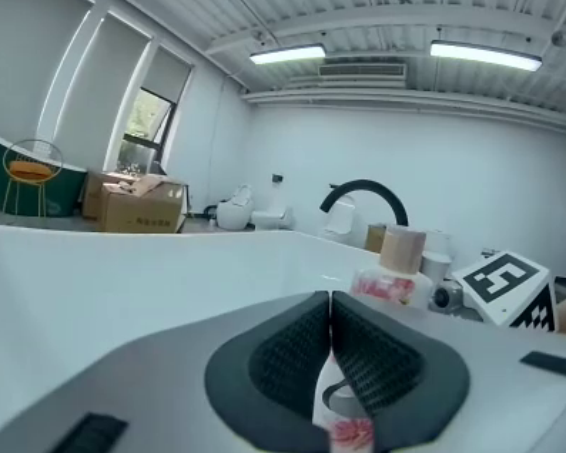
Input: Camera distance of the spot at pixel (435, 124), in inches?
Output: 94.1 inches, roughly.
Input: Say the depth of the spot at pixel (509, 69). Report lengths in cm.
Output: Approximately 121.8 centimetres.
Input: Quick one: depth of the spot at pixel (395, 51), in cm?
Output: Roughly 173.1 centimetres.
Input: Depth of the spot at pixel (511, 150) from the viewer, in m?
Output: About 1.852 metres.
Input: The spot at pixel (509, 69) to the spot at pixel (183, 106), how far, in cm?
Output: Roughly 467.2 centimetres in a straight line.
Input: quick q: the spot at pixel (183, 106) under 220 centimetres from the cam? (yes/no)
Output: no
